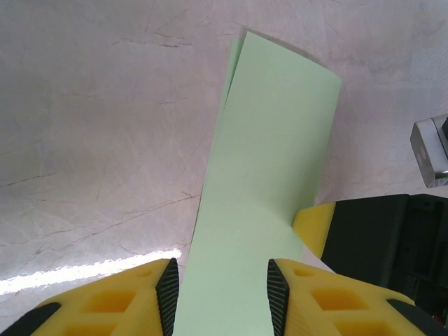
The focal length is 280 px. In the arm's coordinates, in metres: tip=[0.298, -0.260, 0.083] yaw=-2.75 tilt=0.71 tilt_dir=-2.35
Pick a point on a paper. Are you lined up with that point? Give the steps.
Paper: pixel (269, 161)
Where the gripper would land if lowered vertically: (143, 218)
Offset right in the picture ≈ 0.091 m
Offset up in the picture ≈ 0.020 m
Picture right, in the arm's axes = (cos(yaw), sin(yaw)) = (cos(-2.75), sin(-2.75)) = (-0.924, -0.382)
Picture up, in the arm's axes = (-sin(yaw), cos(yaw)) = (0.382, -0.924)
Move = offset right × picture right + offset up × picture up = 0.091 × (-0.924, -0.382) + 0.020 × (0.382, -0.924) = (-0.076, -0.053) m
New position = tip + move = (0.298, -0.260) + (-0.076, -0.053) = (0.222, -0.313) m
Length of the move = √((-0.076)² + (-0.053)²) = 0.093 m
Lined up (within 0.02 m)? 0.093 ≥ 0.02, so no
